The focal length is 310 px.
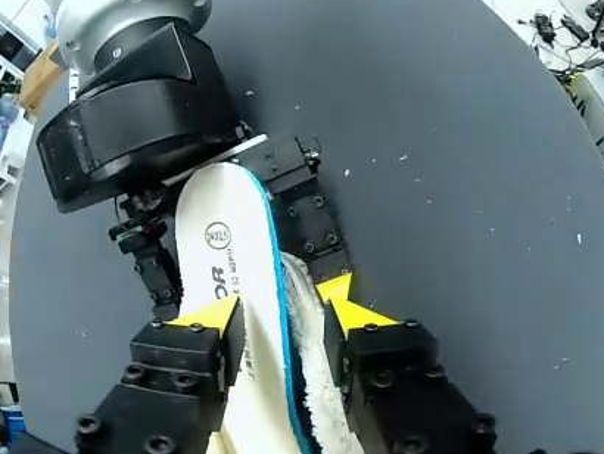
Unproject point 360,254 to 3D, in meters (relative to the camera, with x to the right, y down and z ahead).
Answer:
(0.035, 0.017, 0.184)

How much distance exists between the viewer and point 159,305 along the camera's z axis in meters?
0.171

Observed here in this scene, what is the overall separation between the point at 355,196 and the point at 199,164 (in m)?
0.100

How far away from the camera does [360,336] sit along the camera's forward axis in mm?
85

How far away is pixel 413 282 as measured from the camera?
0.171 m

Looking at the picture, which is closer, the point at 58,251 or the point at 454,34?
the point at 454,34

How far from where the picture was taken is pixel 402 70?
207mm

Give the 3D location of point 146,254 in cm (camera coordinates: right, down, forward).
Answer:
(-9.1, 1.8, 16.8)

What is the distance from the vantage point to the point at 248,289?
0.129 meters

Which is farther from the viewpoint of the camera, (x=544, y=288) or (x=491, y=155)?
(x=491, y=155)

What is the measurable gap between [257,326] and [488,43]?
0.868 ft

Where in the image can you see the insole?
(232,254)

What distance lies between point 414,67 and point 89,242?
0.335 meters

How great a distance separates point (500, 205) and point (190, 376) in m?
0.184

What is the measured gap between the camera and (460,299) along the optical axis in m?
0.160

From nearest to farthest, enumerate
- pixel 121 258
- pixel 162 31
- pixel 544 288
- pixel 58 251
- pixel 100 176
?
pixel 100 176 → pixel 162 31 → pixel 544 288 → pixel 121 258 → pixel 58 251

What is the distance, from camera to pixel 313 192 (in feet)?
0.488

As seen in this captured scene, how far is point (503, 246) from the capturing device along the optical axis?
15.9cm
